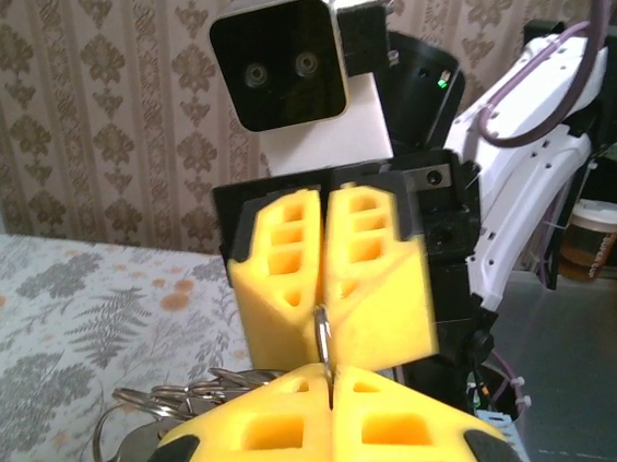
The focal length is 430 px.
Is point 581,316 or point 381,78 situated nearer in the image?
point 381,78

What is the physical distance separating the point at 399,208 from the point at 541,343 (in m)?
0.593

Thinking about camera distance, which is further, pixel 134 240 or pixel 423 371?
pixel 134 240

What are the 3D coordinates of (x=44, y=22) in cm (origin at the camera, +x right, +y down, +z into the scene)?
(-39.4, -31.2, 64.2)

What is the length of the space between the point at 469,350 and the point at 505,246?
11.0 centimetres

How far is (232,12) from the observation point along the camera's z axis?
13.8cm

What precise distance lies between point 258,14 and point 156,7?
1.914ft

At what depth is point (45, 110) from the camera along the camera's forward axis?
0.706 meters

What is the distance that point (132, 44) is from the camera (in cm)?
64.7

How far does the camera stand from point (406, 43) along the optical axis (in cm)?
21.3

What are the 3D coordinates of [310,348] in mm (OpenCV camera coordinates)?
(1, 26, 95)

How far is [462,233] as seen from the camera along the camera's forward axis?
6.38 inches

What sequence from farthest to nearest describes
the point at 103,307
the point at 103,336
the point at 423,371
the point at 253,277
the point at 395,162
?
1. the point at 103,307
2. the point at 103,336
3. the point at 423,371
4. the point at 395,162
5. the point at 253,277

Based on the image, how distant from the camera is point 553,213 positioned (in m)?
0.707

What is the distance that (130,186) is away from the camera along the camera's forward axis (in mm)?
760

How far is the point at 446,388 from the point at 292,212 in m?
0.410

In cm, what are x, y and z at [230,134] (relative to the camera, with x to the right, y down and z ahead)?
(-12.7, -15.8, 70.3)

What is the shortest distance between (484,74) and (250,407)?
68.2 centimetres

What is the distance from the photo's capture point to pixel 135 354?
0.528m

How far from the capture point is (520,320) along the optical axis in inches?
25.34

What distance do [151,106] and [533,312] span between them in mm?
696

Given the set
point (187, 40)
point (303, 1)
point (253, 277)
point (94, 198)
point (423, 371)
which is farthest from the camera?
point (94, 198)

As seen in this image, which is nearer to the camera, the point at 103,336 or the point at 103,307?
the point at 103,336
